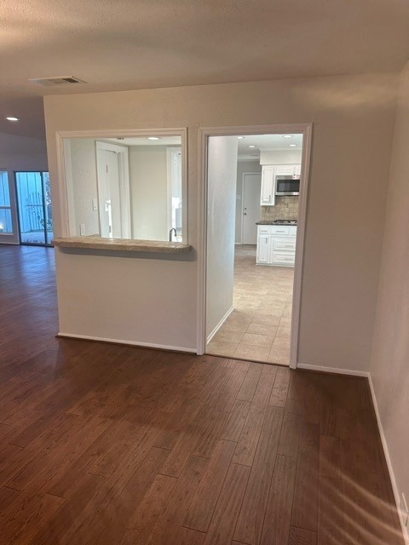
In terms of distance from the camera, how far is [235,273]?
24.0 feet

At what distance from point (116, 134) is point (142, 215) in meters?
3.01

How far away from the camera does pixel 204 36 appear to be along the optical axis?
2086mm

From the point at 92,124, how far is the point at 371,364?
3.23 metres

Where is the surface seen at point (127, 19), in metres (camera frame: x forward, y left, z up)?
(1.90, 0.40, 1.30)

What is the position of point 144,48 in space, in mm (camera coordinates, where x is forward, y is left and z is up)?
(2277, 370, 1378)

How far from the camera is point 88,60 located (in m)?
2.49

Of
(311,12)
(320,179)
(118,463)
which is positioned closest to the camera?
(311,12)

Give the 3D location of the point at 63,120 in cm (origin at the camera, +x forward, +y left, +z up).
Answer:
(347, 132, 143)

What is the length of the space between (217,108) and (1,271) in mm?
5851

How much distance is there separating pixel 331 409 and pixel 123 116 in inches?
117

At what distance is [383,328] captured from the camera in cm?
261

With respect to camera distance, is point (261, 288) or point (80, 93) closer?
point (80, 93)

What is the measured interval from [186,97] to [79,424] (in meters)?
2.68

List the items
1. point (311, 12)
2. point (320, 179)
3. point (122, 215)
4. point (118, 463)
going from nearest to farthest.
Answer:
point (311, 12)
point (118, 463)
point (320, 179)
point (122, 215)

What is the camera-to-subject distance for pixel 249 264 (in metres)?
8.25

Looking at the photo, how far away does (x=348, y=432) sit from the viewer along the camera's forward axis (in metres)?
2.43

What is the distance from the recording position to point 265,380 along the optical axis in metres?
3.11

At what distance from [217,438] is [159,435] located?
0.37 metres

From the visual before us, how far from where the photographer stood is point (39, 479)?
2008 mm

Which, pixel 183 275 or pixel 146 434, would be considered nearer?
pixel 146 434

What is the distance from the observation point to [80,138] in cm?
348

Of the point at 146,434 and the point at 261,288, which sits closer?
the point at 146,434
